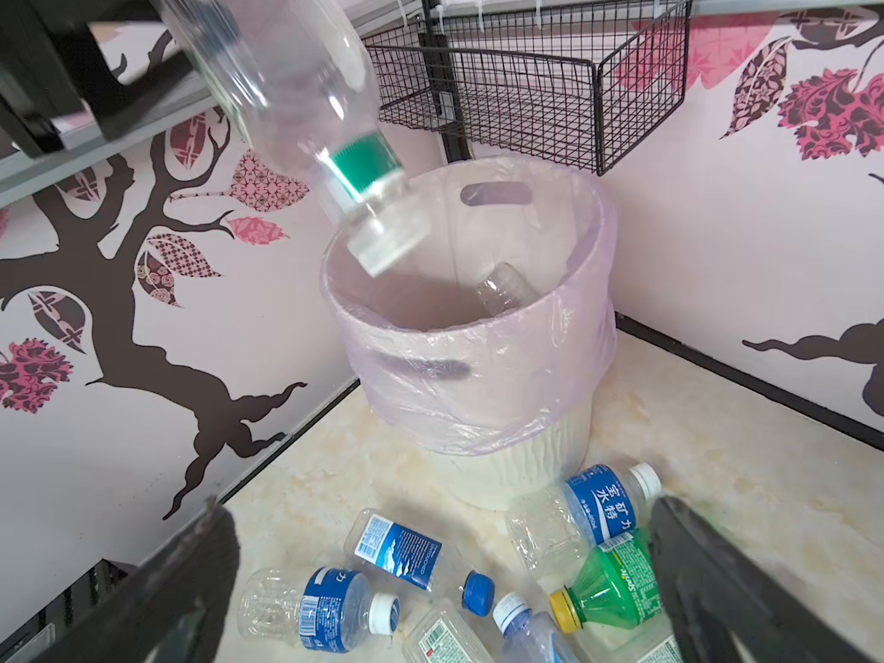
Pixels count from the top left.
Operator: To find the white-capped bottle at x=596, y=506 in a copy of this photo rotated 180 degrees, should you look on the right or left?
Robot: left
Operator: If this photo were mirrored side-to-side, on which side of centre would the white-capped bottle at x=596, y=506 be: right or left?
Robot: left
